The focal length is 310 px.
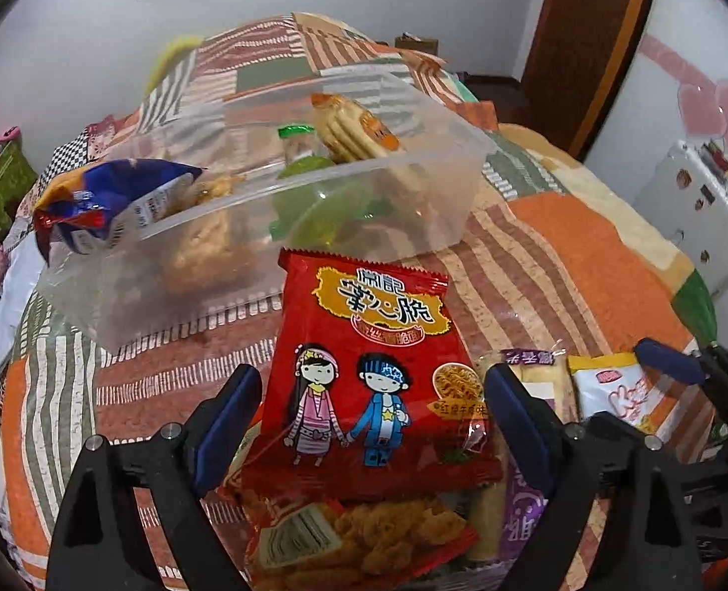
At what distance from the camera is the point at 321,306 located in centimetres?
11.9

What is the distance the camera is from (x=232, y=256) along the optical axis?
0.453ft

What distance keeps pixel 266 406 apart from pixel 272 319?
81mm

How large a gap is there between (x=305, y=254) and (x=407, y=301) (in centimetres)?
5.2

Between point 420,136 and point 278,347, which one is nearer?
point 278,347

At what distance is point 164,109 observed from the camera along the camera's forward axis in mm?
323

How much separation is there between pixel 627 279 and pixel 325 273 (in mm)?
226

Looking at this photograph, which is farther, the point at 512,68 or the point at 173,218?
the point at 512,68

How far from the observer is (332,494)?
80 mm

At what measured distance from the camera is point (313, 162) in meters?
0.153

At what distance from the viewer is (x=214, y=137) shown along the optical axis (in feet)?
0.868

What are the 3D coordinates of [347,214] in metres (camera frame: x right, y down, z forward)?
(-0.008, -0.038, 0.141)

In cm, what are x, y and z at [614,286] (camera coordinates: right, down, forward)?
(18.4, -0.5, 17.0)

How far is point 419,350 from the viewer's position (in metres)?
0.114

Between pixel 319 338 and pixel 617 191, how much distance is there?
1.395 meters

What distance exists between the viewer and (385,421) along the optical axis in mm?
86

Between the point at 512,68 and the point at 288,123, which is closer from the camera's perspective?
the point at 288,123

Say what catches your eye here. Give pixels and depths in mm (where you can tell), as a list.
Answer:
- red noodle-snack packet [373,377]: 99 mm
- clear plastic container [433,182]
